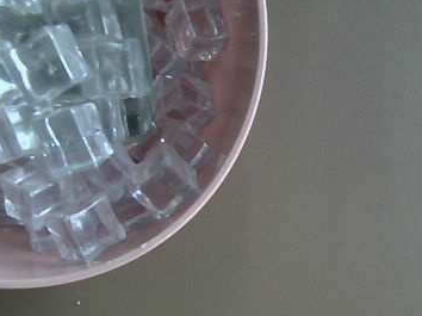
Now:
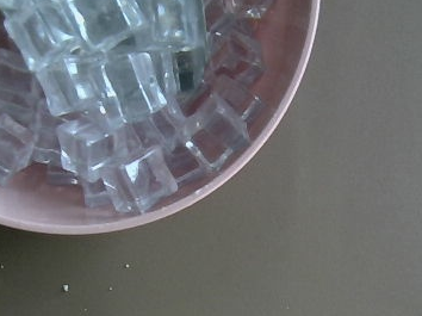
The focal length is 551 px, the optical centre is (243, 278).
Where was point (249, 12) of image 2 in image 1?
[200, 56]
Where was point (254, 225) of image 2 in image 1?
[208, 262]
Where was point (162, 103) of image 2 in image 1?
[108, 152]
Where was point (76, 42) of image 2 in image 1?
[18, 93]
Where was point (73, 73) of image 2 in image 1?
[15, 123]
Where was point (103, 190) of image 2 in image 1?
[49, 235]
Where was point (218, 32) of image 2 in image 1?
[169, 75]
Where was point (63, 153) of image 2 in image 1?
[6, 200]
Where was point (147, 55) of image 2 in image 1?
[91, 105]
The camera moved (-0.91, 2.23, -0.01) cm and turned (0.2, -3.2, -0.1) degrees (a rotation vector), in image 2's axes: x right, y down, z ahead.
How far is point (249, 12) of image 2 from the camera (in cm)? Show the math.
Same point in image 1: (200, 56)
Lens distortion: small
Corrected for the turn = (200, 56) rotated by (-0.2, 3.2, 0.1) degrees = (231, 59)
Disparity in y = 59 - 12 = 47 px
Pixels from centre = 59 - 278 = -219 px
Depth = (focal length · move down - pixels from centre · move ahead) / disparity = (551 · 2.23 - (-219) · (-0.01)) / 47 = (1228.73 - 2.19) / 47 = 1226.54 / 47 = 26.1 cm
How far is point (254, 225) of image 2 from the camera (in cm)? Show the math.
Same point in image 1: (208, 262)
Lens distortion: small
Corrected for the turn = (208, 262) rotated by (-0.2, 3.2, 0.1) degrees = (239, 264)
Disparity in y = 264 - 225 = 39 px
Pixels from centre = 264 - 278 = -14 px
Depth = (focal length · move down - pixels from centre · move ahead) / disparity = (551 · 2.23 - (-14) · (-0.01)) / 39 = (1228.73 - 0.14) / 39 = 1228.59 / 39 = 31.5 cm
